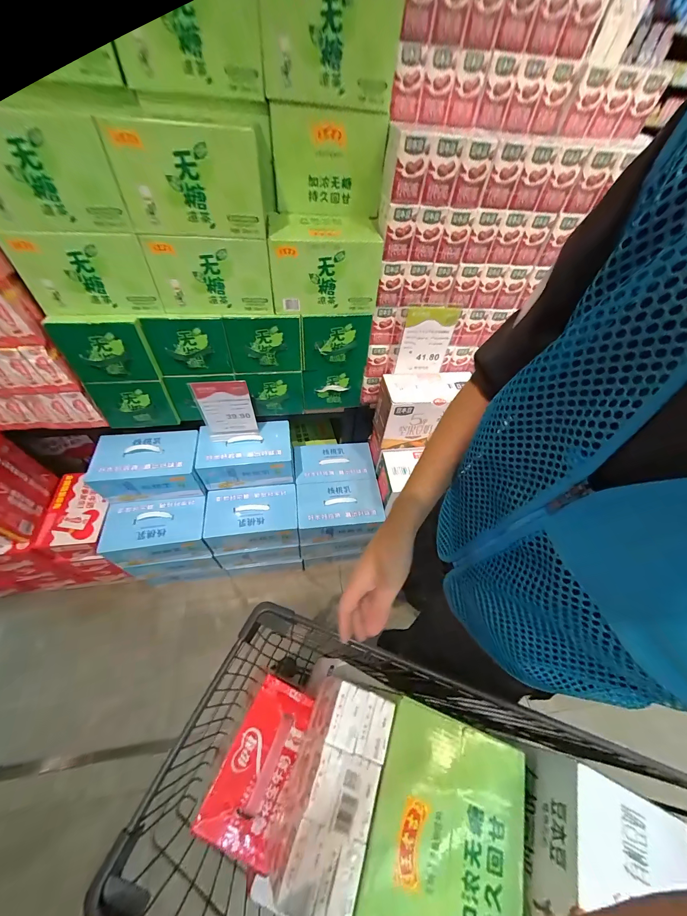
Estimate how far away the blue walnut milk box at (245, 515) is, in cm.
106.5
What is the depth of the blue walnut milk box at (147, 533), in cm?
100.4
